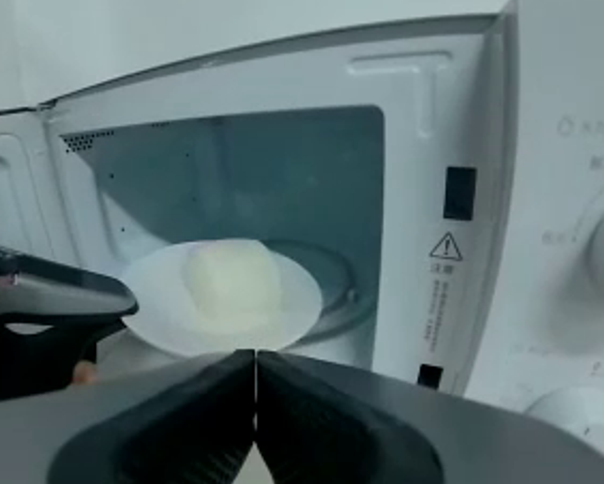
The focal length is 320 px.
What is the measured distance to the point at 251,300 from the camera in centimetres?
27.2

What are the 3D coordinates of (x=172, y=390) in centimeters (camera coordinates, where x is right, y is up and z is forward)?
(-3.4, -4.1, 8.1)

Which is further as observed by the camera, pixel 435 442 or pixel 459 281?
pixel 459 281

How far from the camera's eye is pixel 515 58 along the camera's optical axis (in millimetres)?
75

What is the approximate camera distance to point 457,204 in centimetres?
12.6

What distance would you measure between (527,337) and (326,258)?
0.262 meters

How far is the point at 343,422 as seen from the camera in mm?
76

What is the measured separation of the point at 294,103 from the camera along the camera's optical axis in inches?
5.32

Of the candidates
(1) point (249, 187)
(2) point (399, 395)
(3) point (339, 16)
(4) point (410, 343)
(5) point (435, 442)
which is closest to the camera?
(5) point (435, 442)

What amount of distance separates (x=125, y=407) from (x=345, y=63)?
138mm

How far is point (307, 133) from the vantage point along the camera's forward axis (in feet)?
1.284

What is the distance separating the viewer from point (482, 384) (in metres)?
0.121

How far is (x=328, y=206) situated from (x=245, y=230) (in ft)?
0.468

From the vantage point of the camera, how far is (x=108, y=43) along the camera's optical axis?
0.519 metres

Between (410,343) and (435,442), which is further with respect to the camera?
(410,343)

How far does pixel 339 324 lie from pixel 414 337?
112mm

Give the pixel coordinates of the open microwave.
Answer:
(590, 176)

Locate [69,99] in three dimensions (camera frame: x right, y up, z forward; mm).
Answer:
(-184, 109, 202)
